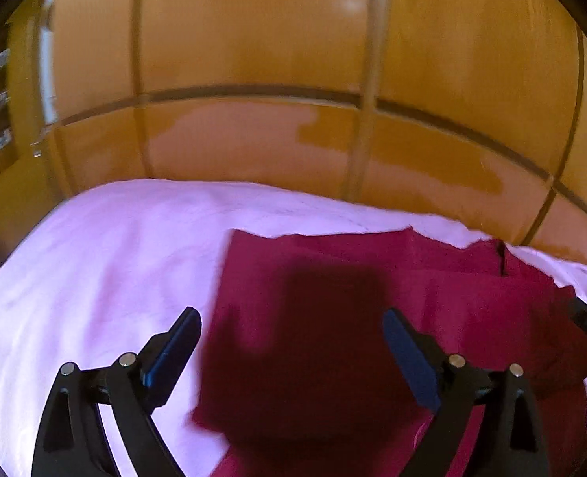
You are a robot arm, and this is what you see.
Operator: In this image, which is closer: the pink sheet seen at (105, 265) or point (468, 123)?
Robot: The pink sheet seen at (105, 265).
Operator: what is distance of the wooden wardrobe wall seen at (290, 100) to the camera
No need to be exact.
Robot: The depth is 293 mm.
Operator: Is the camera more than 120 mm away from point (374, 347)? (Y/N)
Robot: Y
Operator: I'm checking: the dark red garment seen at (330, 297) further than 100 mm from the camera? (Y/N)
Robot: Y
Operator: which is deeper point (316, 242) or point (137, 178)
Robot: My answer is point (137, 178).
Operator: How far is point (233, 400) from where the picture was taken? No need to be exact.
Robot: 127 mm from the camera.
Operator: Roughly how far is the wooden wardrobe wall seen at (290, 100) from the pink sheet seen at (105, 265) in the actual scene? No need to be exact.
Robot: roughly 305 mm
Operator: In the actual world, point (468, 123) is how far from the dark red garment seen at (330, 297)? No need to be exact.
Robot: Best guess: 312 mm.
